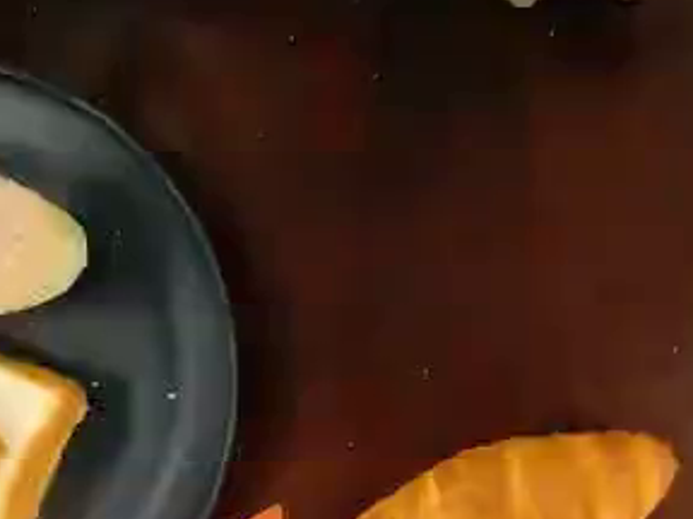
Query: How far is the dark plate at (176, 354) located from point (263, 15)? In m, please. Leave out the unit.
Result: 0.144
Query: Which of these two is further from the camera: point (263, 15), point (429, 361)?
Result: point (263, 15)
Query: In this picture, how far from the camera is point (472, 455)? In m, please. Leave out the unit.
Result: 0.200
Query: How far away from the viewer does the dark plate at (176, 354) sit? In m, please. Leave out the unit.
Result: 0.263
Query: Give me the range from the camera to point (61, 368). In m, please. Leave out the unit.
Result: 0.282
